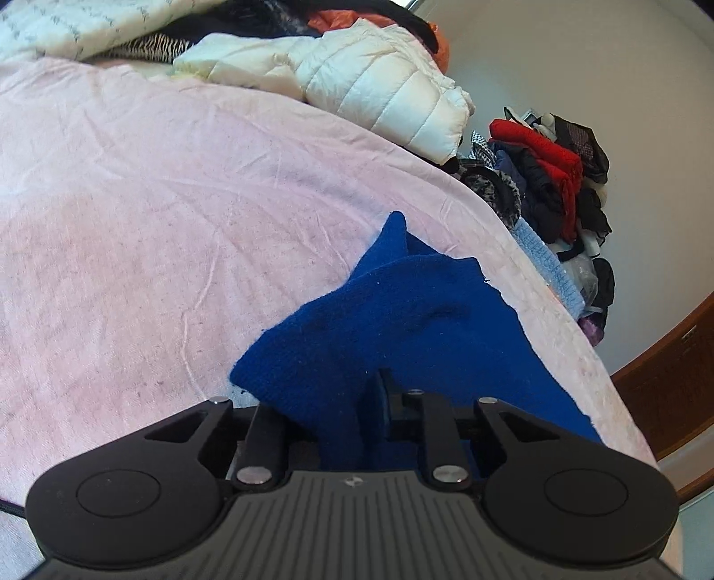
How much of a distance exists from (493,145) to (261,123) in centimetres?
147.1

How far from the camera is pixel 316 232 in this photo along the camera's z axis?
22.5cm

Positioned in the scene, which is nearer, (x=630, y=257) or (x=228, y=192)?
(x=228, y=192)

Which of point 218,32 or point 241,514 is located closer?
point 241,514

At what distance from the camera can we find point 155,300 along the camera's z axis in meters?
0.127

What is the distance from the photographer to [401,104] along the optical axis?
1.408 feet

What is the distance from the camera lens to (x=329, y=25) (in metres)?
0.498

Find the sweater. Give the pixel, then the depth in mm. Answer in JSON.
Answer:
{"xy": [401, 321], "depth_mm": 181}

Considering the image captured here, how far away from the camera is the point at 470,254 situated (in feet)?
1.169

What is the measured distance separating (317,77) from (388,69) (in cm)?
11.1

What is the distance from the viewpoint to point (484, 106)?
191.4 centimetres

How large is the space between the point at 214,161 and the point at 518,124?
5.527 feet

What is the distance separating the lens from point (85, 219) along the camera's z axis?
12.1 cm

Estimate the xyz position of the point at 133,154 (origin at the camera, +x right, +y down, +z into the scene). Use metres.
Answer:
(-0.144, -0.093, 0.171)

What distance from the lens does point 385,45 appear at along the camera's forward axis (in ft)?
1.468

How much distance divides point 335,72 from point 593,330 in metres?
1.801

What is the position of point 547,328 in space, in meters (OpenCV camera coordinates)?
(0.255, 0.044, 0.386)

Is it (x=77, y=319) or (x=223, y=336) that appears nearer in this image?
(x=77, y=319)

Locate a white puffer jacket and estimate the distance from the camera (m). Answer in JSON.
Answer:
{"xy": [392, 85], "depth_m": 0.425}
